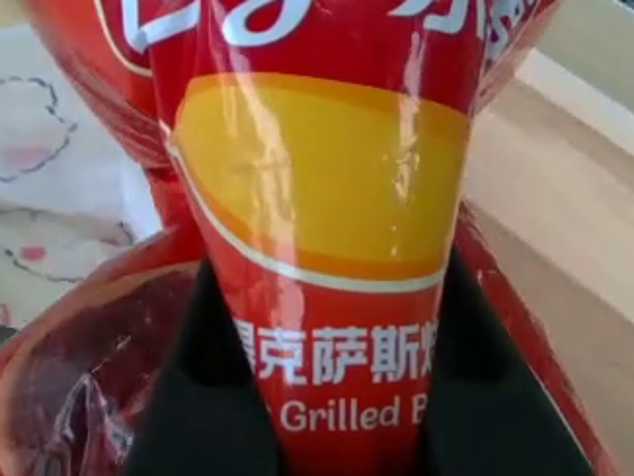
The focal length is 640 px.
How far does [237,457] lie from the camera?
6.9cm

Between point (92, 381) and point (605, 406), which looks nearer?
point (92, 381)

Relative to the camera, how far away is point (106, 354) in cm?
10.5

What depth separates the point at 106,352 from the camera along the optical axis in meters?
0.10

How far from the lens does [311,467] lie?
7.2 cm

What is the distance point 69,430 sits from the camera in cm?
10.0

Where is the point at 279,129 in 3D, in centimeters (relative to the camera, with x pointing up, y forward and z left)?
(1.1, 6.3, 0.4)

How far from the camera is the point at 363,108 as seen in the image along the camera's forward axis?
63 mm

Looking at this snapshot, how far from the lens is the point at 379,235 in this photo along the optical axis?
65 mm

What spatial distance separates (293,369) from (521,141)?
0.46 metres

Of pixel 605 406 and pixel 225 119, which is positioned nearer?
pixel 225 119

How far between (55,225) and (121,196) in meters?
0.04

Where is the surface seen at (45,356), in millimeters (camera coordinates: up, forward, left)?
(-20, 106, 46)

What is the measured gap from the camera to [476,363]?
0.279 feet

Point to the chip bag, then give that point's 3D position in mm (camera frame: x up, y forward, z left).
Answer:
(326, 160), at (8, 63, -1)

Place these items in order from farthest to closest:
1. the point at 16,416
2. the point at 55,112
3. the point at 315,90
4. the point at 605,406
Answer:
the point at 605,406, the point at 55,112, the point at 16,416, the point at 315,90

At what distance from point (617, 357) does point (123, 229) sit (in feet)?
1.28
